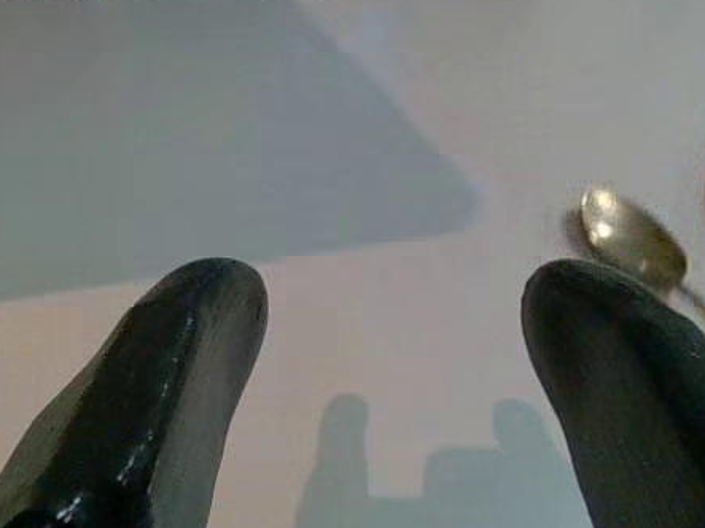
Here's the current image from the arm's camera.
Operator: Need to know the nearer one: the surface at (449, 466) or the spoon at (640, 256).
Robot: I'd say the surface at (449, 466).
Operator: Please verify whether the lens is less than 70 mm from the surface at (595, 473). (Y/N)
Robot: N
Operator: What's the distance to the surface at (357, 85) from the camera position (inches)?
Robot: Approximately 17.7 in.
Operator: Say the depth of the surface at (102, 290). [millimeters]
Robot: 266 mm, roughly.
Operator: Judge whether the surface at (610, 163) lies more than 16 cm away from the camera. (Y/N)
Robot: Y
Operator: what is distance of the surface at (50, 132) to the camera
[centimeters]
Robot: It's about 37.0 cm away.
